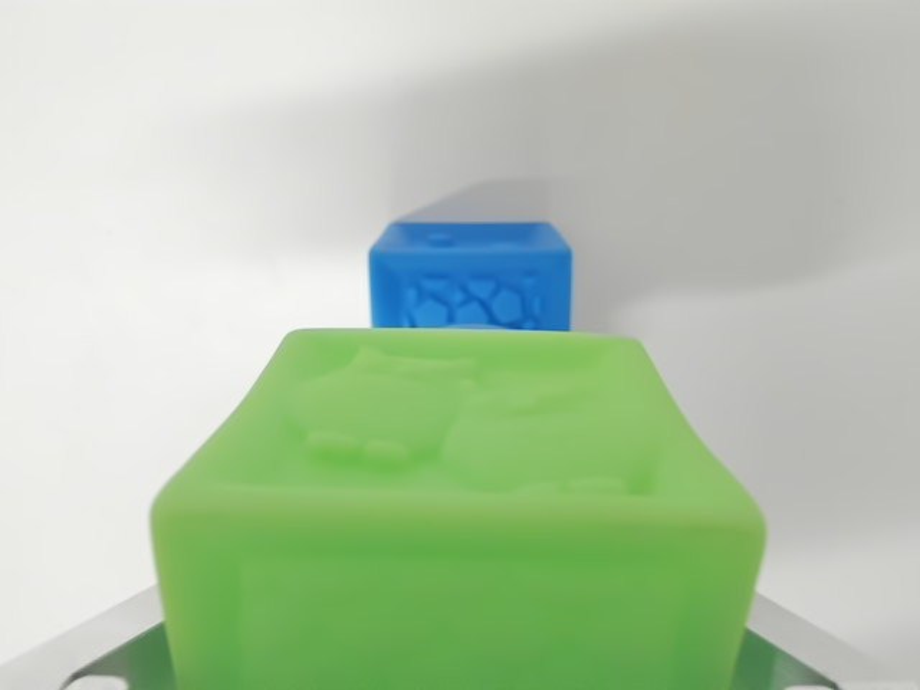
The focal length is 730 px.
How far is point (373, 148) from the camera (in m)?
0.233
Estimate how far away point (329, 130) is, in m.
0.231
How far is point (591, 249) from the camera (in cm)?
24.1
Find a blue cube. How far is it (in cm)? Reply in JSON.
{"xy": [472, 275], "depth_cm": 19.5}
